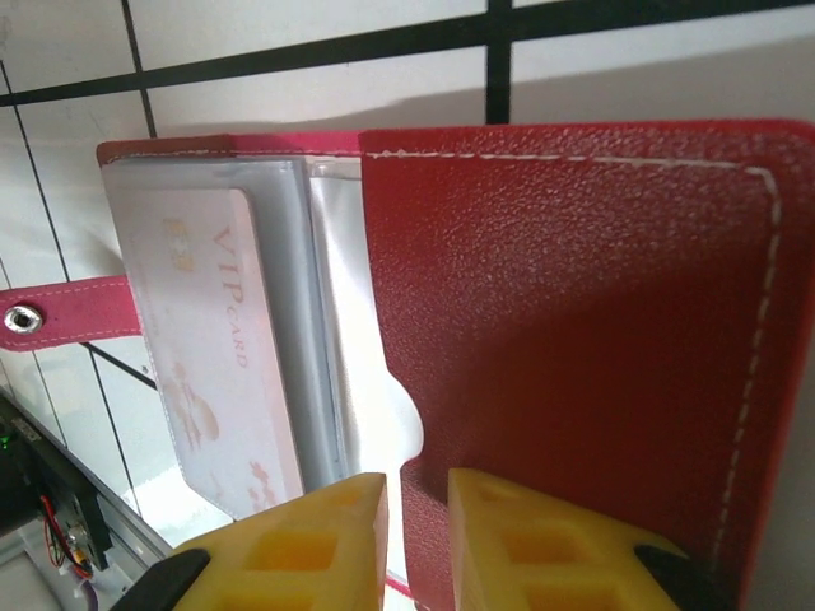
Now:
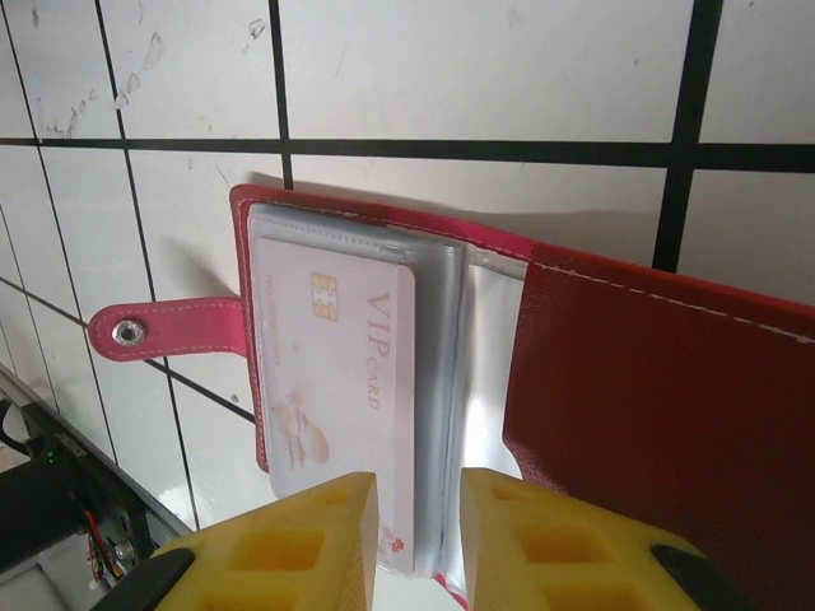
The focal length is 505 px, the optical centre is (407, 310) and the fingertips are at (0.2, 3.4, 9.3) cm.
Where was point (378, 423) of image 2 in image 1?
[251, 383]
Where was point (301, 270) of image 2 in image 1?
[153, 219]
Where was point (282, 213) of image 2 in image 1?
[138, 162]
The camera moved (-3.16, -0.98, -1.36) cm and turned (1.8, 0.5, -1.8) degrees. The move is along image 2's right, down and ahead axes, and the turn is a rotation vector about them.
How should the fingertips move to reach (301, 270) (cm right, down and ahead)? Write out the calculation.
Match in image 1: (153, 219)
Lens distortion: small
With the camera's turn undone = (153, 219) rotated by (-1.8, -0.5, 1.8) degrees = (152, 227)
Shift in x = 152 - 301 = -149 px
Pixels from centre = 152 - 407 = -255 px
Depth = (focal length * move right - pixels from centre * move ahead) / shift = (505 * (-3.16) - (-255) * (-1.36)) / (-149) = (-1595.8 - 346.8) / (-149) = -1942.6 / (-149) = 13.0 cm
Right of the camera = (x - centre x) * depth / focal length = (301 - 407) * 13.0 / 505 = -2.7 cm
Down from the camera = (y - centre y) * depth / focal length = (270 - 310) * 13.0 / 505 = -1.0 cm
Offset = (right, down, depth) - fingertips = (-2.7, -1.0, 13.0) - (0.2, 3.4, 9.3) = (-2.9, -4.4, 3.7) cm
Between the fingers? no
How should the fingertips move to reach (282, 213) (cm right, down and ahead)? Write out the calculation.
Match in image 1: (138, 162)
Lens distortion: small
With the camera's turn undone = (138, 162) rotated by (-1.8, -0.5, 1.8) degrees = (139, 170)
Shift in x = 139 - 282 = -143 px
Pixels from centre = 139 - 407 = -268 px
Depth = (focal length * move right - pixels from centre * move ahead) / shift = (505 * (-3.16) - (-268) * (-1.36)) / (-143) = (-1595.8 - 364.48) / (-143) = -1960.28 / (-143) = 13.7 cm
Right of the camera = (x - centre x) * depth / focal length = (282 - 407) * 13.7 / 505 = -3.4 cm
Down from the camera = (y - centre y) * depth / focal length = (213 - 310) * 13.7 / 505 = -2.6 cm
Offset = (right, down, depth) - fingertips = (-3.4, -2.6, 13.7) - (0.2, 3.4, 9.3) = (-3.6, -6.0, 4.4) cm
Between the fingers? no
